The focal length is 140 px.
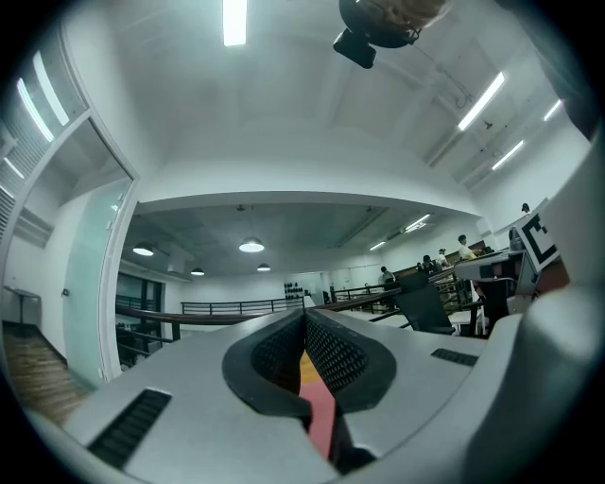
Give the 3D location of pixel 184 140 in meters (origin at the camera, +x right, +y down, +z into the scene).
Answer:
(-1.858, -1.570, 1.588)

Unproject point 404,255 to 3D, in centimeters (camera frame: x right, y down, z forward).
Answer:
(452.0, 72.3, 554.8)

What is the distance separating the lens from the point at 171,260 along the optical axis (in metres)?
3.427

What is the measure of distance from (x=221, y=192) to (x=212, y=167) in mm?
481

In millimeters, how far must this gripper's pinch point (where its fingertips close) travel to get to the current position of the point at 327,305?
1233

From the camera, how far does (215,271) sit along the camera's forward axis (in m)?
5.366

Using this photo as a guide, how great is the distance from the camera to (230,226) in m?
4.030

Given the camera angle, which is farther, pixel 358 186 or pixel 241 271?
pixel 241 271

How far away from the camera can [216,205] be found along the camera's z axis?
1.482m

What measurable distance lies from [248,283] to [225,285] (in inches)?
39.57

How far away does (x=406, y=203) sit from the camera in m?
1.950

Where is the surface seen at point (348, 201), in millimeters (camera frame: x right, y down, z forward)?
(601, -496, 1789)

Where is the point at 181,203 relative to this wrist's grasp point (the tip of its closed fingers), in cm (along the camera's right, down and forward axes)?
(-138.4, -46.3, 120.9)

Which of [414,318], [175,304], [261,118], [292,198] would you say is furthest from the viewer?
[175,304]

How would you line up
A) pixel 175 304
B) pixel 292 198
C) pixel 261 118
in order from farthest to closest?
1. pixel 175 304
2. pixel 261 118
3. pixel 292 198

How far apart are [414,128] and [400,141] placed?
458 mm

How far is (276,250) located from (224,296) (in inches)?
118.66

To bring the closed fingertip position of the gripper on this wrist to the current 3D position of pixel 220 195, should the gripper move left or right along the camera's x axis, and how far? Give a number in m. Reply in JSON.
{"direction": "left", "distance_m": 0.885}

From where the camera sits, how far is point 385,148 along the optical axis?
2395 millimetres

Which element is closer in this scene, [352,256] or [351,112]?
[351,112]

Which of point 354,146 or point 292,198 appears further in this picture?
point 354,146

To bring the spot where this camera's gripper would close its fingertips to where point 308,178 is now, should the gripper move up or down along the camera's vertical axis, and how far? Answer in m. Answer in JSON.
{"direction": "up", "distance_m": 0.800}

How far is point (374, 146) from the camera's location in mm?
2339

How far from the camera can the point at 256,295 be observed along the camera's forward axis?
5741 millimetres

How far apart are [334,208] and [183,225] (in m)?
4.559

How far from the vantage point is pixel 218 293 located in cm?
539.7

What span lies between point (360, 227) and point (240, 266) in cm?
511.1
